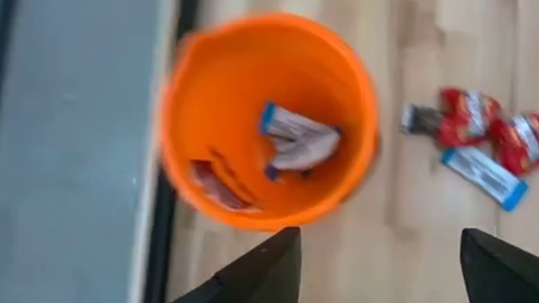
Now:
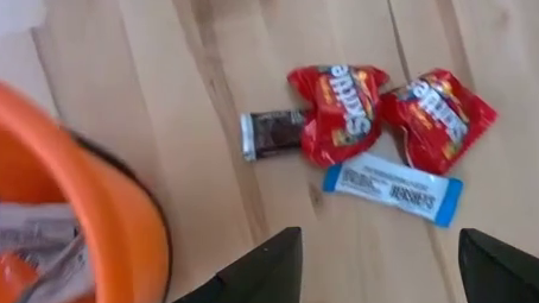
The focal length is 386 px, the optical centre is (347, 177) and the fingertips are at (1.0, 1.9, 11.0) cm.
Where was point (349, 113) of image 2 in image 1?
[473, 121]
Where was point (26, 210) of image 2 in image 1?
[289, 114]
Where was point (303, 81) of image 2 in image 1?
[450, 95]
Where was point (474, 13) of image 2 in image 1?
out of view
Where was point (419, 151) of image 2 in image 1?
[506, 157]
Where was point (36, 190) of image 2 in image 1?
[295, 105]
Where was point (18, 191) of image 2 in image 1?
[286, 103]
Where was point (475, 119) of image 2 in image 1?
out of view
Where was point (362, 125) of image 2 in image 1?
[479, 130]
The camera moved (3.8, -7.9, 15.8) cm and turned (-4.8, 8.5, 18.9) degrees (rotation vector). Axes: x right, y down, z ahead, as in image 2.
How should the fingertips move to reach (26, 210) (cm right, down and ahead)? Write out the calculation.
Same point in image 1: (289, 114)
Lens distortion: small
With the camera's turn undone = (289, 114) rotated by (4.8, -8.5, -18.9) degrees = (204, 111)
Disparity in x = 204 - 26 = 178 px
Pixels from centre = 204 - 347 = -143 px
Depth = (focal length * move right - pixels from centre * move ahead) / disparity = (386 * 3.8 - (-143) * 15.8) / 178 = (1466.8 - (-2259.4)) / 178 = 3726.2 / 178 = 20.9 cm
Right of the camera ~ -17.6 cm
Down from the camera ~ 1.9 cm
Offset = (right, down, depth) - fingertips = (-17.6, 1.9, 20.9) - (1.0, 1.9, 11.0) = (-18.6, 0.0, 9.9) cm
Would closing now pinch that exact spot? no
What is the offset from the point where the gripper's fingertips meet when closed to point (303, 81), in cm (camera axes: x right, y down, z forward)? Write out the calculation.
Same point in image 1: (450, 95)
Lens distortion: small
With the camera's turn undone = (450, 95) rotated by (4.8, -8.5, -18.9) degrees = (356, 43)
Disparity in x = 356 - 303 = 53 px
Pixels from centre = 356 - 347 = 9 px
Depth = (focal length * move right - pixels from centre * move ahead) / disparity = (386 * 3.8 - 9 * 15.8) / 53 = (1466.8 - 142.2) / 53 = 1324.6 / 53 = 25.0 cm
Right of the camera = (x - centre x) * depth / focal length = (303 - 347) * 25.0 / 386 = -2.8 cm
Down from the camera = (y - centre y) * depth / focal length = (81 - 177) * 25.0 / 386 = -6.2 cm
Offset = (right, down, depth) - fingertips = (-2.8, -6.2, 25.0) - (1.0, 1.9, 11.0) = (-3.8, -8.1, 14.0) cm
Would closing now pinch that exact spot? no
